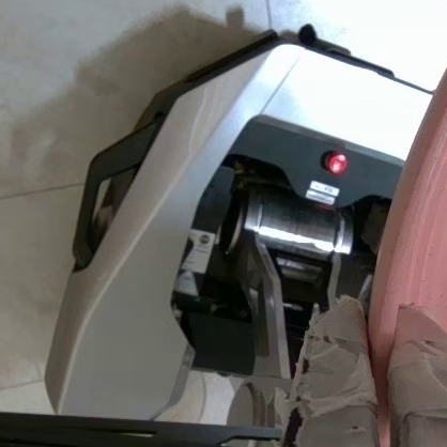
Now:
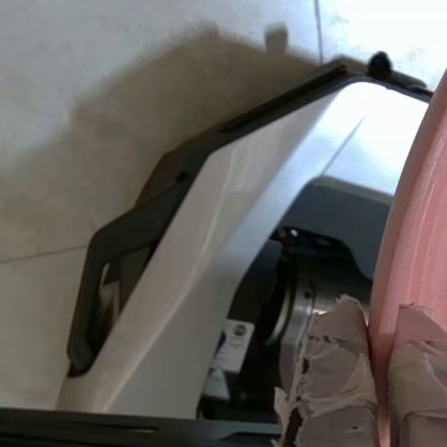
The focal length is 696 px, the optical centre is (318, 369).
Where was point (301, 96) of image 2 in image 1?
[243, 55]
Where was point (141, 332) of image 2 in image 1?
[127, 234]
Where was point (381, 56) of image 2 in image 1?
[308, 27]
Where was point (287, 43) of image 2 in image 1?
[243, 20]
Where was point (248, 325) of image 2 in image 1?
[211, 235]
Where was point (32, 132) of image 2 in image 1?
[45, 88]
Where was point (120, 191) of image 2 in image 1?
[114, 138]
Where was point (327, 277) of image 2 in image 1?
[272, 200]
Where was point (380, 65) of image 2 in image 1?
[307, 34]
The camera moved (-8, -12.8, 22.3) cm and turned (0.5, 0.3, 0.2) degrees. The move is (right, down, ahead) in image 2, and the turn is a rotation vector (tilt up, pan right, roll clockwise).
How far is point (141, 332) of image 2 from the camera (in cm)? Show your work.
Match in image 1: (127, 234)
Lens distortion: small
Without the rotation = (127, 234) rotated by (-0.5, -0.3, -0.2) degrees = (123, 241)
Parallax in y = 241 - 332 = -91 px
Pixels from centre = 241 - 369 = -128 px
Depth = (focal length * move down - pixels from centre * move ahead) / parallax = (696 * (-12.8) - (-128) * 22.3) / (-91) = (-8908.8 - (-2854.4)) / (-91) = -6054.4 / (-91) = 66.5 cm
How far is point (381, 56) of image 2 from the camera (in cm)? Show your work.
Match in image 1: (308, 27)
Lens distortion: small
Without the rotation = (308, 27) rotated by (-0.5, -0.3, -0.2) degrees = (303, 35)
Parallax in x = 303 - 381 = -78 px
Pixels from centre = 303 - 318 = -15 px
Depth = (focal length * move right - pixels from centre * move ahead) / parallax = (696 * (-8) - (-15) * 22.3) / (-78) = (-5568 - (-334.5)) / (-78) = -5233.5 / (-78) = 67.1 cm
